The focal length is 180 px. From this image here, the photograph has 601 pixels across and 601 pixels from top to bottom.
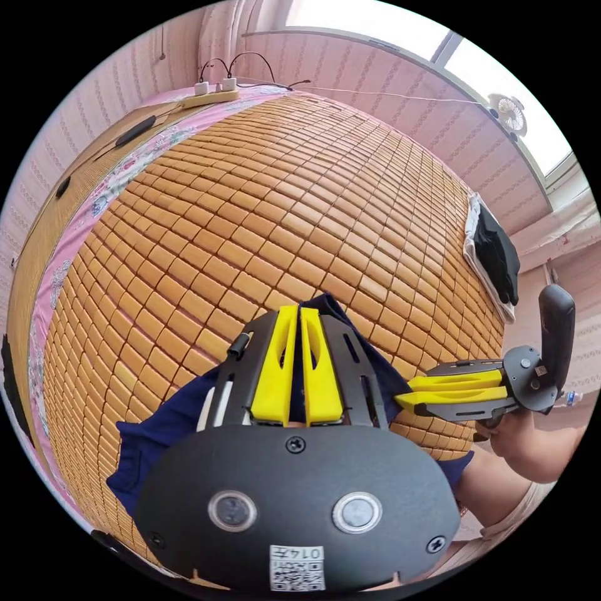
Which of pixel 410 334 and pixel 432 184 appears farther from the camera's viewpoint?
pixel 432 184

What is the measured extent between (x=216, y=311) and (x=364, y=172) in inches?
14.30

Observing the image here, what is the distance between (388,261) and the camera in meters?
0.239

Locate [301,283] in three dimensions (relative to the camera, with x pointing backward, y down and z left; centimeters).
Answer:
(-21.1, -2.7, 0.2)

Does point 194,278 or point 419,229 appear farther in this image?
point 419,229

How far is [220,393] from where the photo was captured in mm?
65

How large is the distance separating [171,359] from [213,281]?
0.105 meters

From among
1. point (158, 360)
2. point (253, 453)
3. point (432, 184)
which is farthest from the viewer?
point (432, 184)

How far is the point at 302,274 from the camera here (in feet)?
0.701

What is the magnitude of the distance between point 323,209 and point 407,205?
19.0 centimetres

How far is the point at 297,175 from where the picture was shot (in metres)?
0.250

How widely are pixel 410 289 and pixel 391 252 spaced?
6.3 cm

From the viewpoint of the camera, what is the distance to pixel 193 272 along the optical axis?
0.192 meters

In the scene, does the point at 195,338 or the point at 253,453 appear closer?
the point at 253,453

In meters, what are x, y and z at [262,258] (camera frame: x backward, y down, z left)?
(-0.210, -0.058, 0.050)

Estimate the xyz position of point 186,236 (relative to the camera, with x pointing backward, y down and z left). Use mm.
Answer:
(-199, -95, 158)

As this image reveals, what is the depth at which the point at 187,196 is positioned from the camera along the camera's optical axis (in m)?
0.212

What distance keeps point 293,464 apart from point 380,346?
199 millimetres

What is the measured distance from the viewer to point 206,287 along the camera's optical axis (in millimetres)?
191

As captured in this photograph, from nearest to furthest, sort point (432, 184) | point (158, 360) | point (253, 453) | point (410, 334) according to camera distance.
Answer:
point (253, 453) → point (158, 360) → point (410, 334) → point (432, 184)

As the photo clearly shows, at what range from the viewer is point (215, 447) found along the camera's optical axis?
4.2 cm

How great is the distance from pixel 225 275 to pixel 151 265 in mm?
116

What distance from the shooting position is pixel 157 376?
158mm
